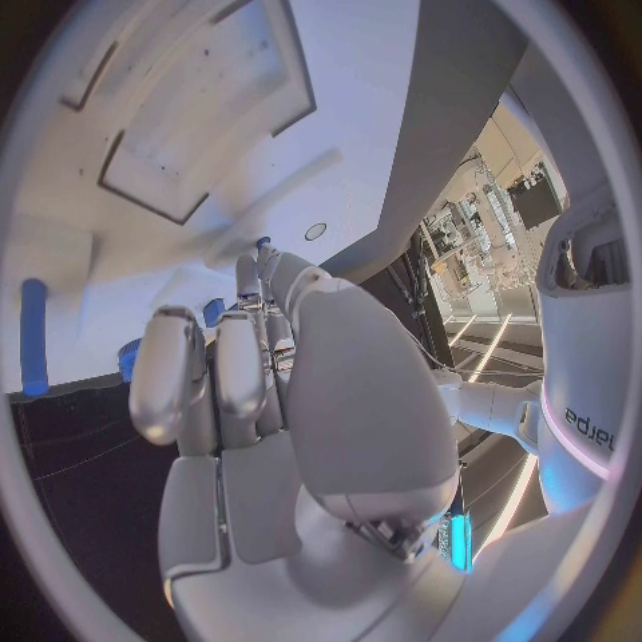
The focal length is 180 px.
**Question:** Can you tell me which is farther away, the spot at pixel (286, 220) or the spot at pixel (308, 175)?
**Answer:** The spot at pixel (286, 220)

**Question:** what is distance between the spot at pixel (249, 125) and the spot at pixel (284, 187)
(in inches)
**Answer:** 2.1 inches

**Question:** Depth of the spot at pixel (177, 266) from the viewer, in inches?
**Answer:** 4.0 inches

